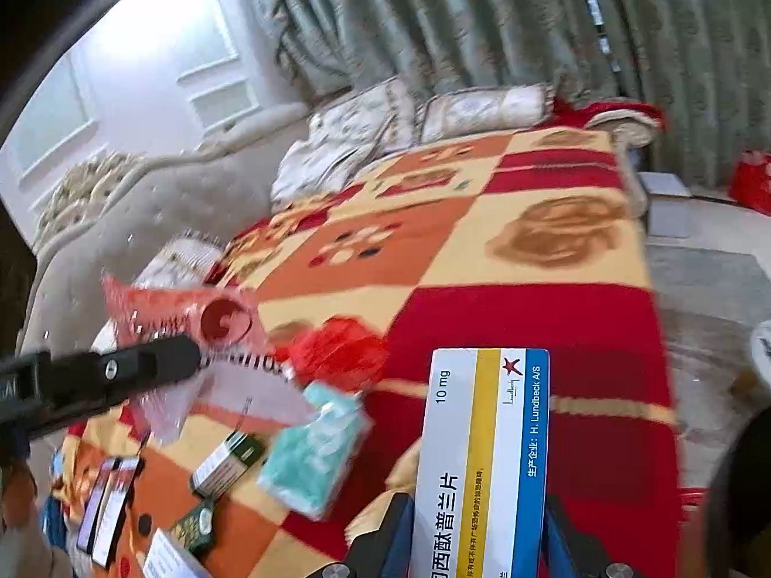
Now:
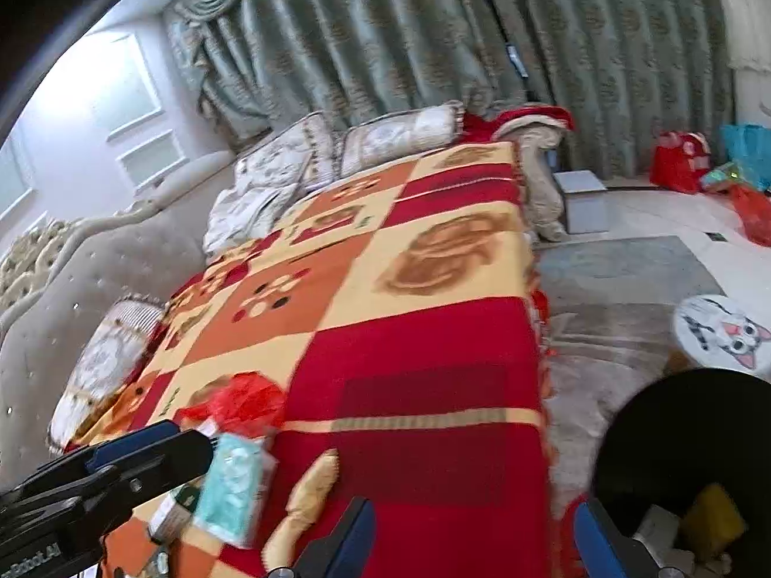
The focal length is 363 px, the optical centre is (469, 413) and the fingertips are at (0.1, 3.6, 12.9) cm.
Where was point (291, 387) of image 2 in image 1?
[389, 343]
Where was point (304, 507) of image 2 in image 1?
[411, 482]
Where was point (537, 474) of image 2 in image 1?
[672, 479]
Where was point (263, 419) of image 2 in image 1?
[360, 373]
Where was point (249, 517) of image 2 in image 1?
[333, 485]
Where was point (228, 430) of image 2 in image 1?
[316, 379]
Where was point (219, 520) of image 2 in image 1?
[292, 485]
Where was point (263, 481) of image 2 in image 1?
[355, 444]
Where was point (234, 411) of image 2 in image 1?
[324, 359]
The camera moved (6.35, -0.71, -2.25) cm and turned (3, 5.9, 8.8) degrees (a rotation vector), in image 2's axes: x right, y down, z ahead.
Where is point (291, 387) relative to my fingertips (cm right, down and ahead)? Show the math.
Match in image 1: (389, 343)
Lens distortion: too large to triangulate
Depth by eye ≈ 32.4 cm
Right of the camera ≈ -17.4 cm
Down from the camera ≈ -2.5 cm
Offset = (right, down, depth) − fingertips = (-17.4, -2.5, 32.4) − (0.1, 3.6, 12.9) = (-17.5, -6.1, 19.5) cm
If I closed now, would that point be between the fingertips? no
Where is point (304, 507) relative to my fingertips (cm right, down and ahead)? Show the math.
Match in image 1: (411, 482)
Lens distortion: too large to triangulate
Depth by eye ≈ 22.0 cm
Right of the camera ≈ -11.0 cm
Down from the camera ≈ 6.3 cm
Offset = (right, down, depth) − fingertips = (-11.0, 6.3, 22.0) − (0.1, 3.6, 12.9) = (-11.1, 2.7, 9.1) cm
If I closed now, would that point be between the fingertips? no
